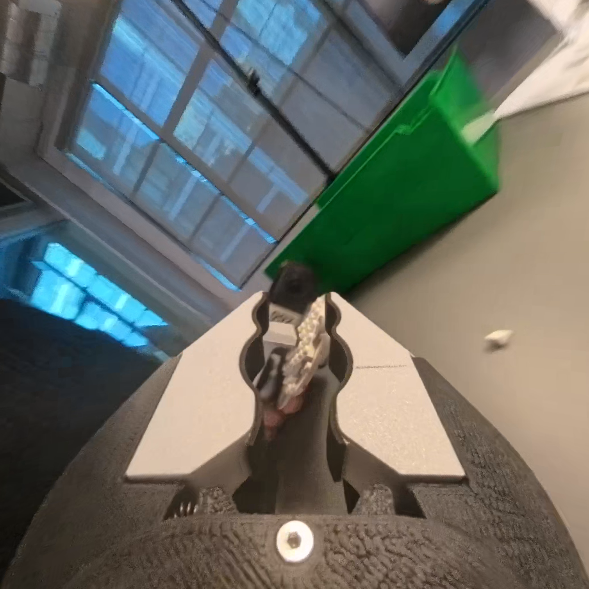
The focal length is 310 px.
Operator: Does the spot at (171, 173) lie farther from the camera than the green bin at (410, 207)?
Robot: Yes
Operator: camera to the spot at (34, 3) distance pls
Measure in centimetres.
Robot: 195.7cm
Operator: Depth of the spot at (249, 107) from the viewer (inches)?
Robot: 105.9in
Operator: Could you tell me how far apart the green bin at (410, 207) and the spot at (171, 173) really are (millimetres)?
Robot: 3151mm
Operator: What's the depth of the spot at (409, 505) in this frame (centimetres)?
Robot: 5.9cm
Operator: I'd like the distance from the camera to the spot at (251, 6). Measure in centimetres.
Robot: 239.6cm
